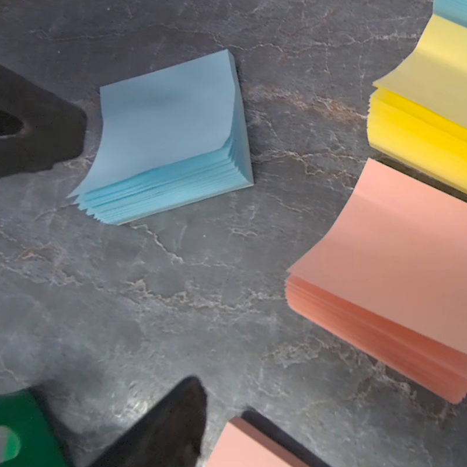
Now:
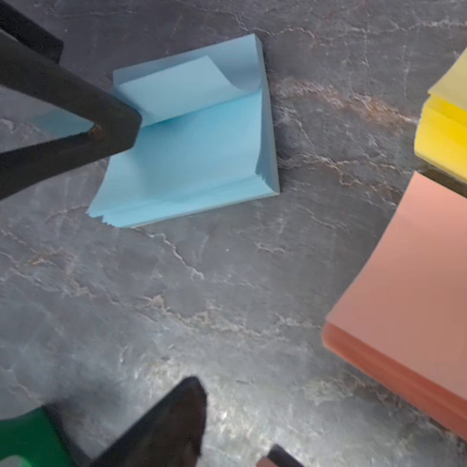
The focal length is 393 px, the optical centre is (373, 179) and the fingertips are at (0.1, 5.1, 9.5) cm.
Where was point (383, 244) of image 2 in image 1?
[340, 220]
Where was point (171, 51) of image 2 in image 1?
[155, 66]
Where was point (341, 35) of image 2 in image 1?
[306, 49]
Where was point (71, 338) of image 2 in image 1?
[58, 324]
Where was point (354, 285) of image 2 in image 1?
[313, 249]
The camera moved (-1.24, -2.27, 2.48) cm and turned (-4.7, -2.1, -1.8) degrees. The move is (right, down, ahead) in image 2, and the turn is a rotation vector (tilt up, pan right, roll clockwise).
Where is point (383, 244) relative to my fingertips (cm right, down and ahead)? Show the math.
Same point in image 1: (340, 220)
Lens distortion: small
Without the rotation = (340, 220) rotated by (4.7, 2.1, 1.8) degrees = (354, 187)
Shift in y = 187 - 244 = -57 px
Pixels from centre = 187 - 179 = 8 px
Depth = (focal length * move down - pixels from centre * move ahead) / shift = (393 * (-2.27) - 8 * 2.48) / (-57) = (-892.11 - 19.84) / (-57) = -911.95 / (-57) = 16.0 cm
Right of the camera = (x - centre x) * depth / focal length = (383 - 373) * 16.0 / 393 = 0.4 cm
Down from the camera = (y - centre y) * depth / focal length = (244 - 179) * 16.0 / 393 = 2.6 cm
Offset = (right, down, depth) - fingertips = (0.4, 2.6, 16.0) - (0.1, 5.1, 9.5) = (0.3, -2.5, 6.5) cm
Would closing now pinch that exact spot? no
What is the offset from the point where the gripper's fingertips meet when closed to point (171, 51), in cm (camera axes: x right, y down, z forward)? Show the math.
Same point in image 1: (155, 66)
Lens distortion: small
Without the rotation = (155, 66) rotated by (4.7, 2.1, 1.8) degrees = (172, 26)
Shift in y = 26 - 51 = -25 px
Pixels from centre = 26 - 179 = -153 px
Depth = (focal length * move down - pixels from centre * move ahead) / shift = (393 * (-2.27) - (-153) * 2.48) / (-25) = (-892.11 - (-379.44)) / (-25) = -512.67 / (-25) = 20.5 cm
Right of the camera: about -10.6 cm
Down from the camera: about -6.3 cm
Offset = (right, down, depth) - fingertips = (-10.6, -6.3, 20.5) - (0.1, 5.1, 9.5) = (-10.7, -11.4, 11.0) cm
Would closing now pinch that exact spot? no
